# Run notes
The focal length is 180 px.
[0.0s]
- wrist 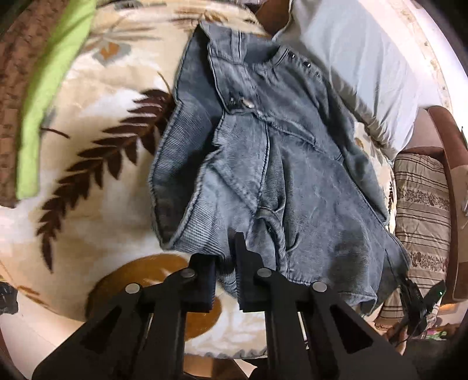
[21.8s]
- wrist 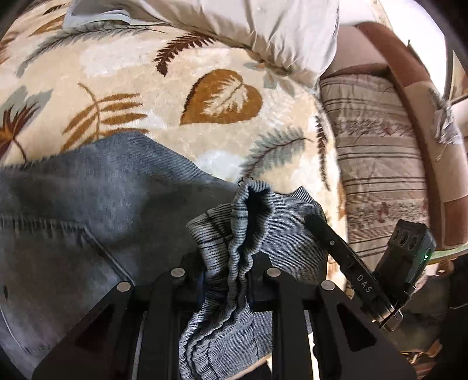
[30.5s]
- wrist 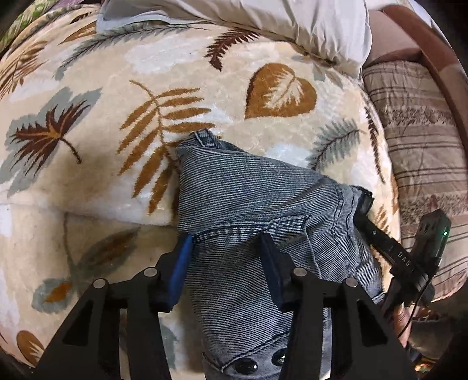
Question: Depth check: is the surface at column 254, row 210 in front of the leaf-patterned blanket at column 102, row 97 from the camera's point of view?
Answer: Yes

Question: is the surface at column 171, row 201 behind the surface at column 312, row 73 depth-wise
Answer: No

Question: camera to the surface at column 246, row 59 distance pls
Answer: 21.7 cm

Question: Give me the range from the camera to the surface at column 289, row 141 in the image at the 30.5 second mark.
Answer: 20.5 cm

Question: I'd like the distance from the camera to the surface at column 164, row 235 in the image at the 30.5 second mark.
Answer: 13.6 cm

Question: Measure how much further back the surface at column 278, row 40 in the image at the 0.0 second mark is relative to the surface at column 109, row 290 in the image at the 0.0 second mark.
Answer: 18.6 cm

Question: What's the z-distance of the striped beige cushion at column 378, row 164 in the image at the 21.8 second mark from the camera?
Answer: 36.4 cm

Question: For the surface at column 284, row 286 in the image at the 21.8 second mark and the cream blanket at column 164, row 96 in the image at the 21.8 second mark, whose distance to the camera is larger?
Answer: The cream blanket at column 164, row 96 in the image at the 21.8 second mark

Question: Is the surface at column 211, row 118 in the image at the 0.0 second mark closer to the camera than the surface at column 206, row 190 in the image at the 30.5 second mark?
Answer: No

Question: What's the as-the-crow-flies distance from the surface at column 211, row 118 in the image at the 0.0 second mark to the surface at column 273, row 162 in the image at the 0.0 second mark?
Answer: 8.2 cm

